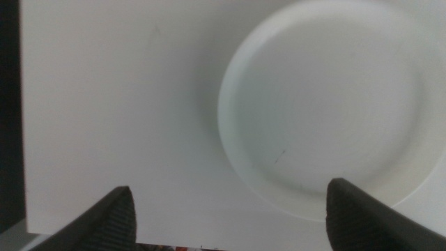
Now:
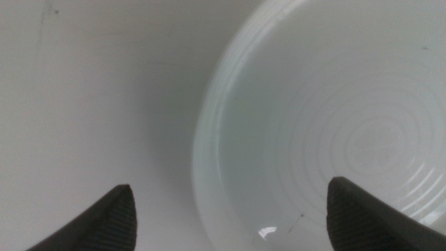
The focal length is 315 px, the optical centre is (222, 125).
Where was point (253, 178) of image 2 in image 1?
[254, 126]
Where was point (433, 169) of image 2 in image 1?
[365, 127]
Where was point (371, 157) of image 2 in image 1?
[325, 117]
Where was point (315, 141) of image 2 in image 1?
[290, 105]
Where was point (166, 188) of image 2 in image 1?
[204, 130]
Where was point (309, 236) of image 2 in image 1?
[288, 166]
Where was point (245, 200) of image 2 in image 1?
[249, 139]
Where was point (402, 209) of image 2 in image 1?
[347, 152]
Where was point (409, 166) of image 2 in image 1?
[349, 124]
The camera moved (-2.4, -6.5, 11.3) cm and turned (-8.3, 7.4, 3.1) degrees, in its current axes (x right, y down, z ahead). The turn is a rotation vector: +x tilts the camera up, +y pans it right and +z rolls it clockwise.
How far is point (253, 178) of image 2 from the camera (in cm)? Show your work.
In image 1: (254, 126)
Lens distortion: small
With the camera's turn undone = (254, 126) rotated by (8.3, -7.4, -3.1) degrees = (212, 79)
Shift in y = 79 - 178 = -99 px
Pixels from centre = 79 - 125 = -46 px
Depth = (focal length × move down - pixels from centre × move ahead) / shift = (315 × (-6.5) - (-46) × 11.3) / (-99) = (-2047.5 - (-519.8)) / (-99) = -1527.7 / (-99) = 15.4 cm
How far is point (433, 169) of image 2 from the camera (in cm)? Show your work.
In image 1: (365, 127)
Lens distortion: small
With the camera's turn undone = (365, 127) rotated by (8.3, -7.4, -3.1) degrees = (318, 76)
Shift in x = 318 - 433 = -115 px
Pixels from centre = 318 - 222 = 96 px
Depth = (focal length × move right - pixels from centre × move ahead) / shift = (315 × (-2.4) - 96 × 11.3) / (-115) = (-756 - 1084.8) / (-115) = -1840.8 / (-115) = 16.0 cm
